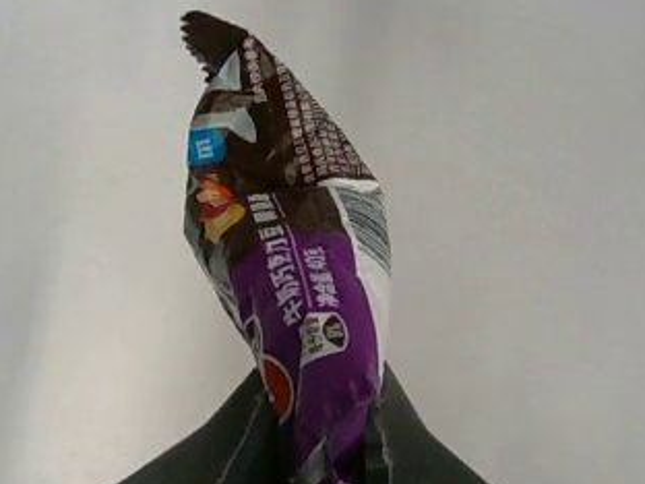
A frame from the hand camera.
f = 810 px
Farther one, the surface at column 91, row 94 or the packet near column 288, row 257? It would be the surface at column 91, row 94.
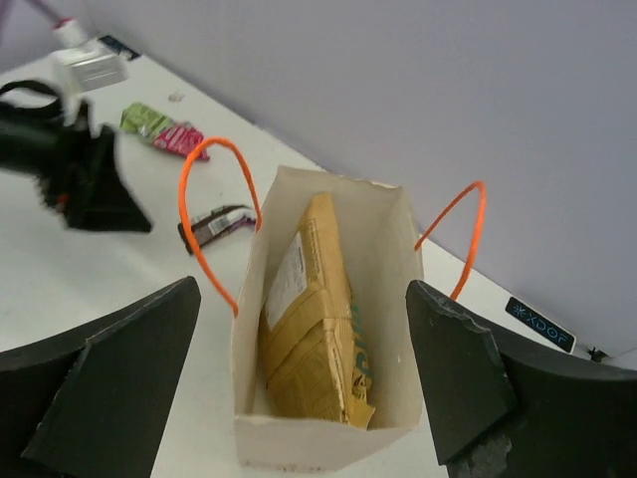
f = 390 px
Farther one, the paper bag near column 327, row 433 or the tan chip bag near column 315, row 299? It would be the tan chip bag.
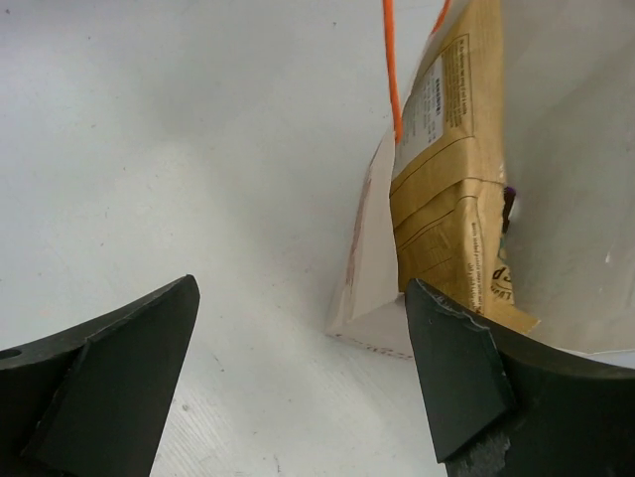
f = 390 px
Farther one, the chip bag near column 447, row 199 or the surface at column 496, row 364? It would be the chip bag near column 447, row 199.
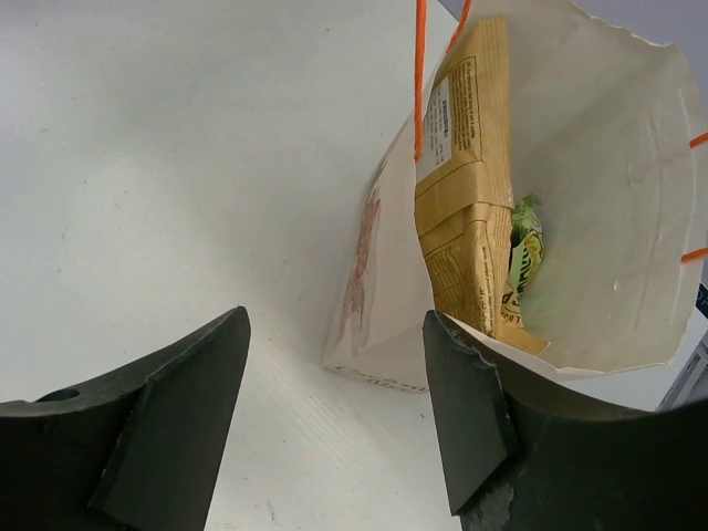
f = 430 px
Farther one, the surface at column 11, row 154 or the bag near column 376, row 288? It would be the surface at column 11, row 154.
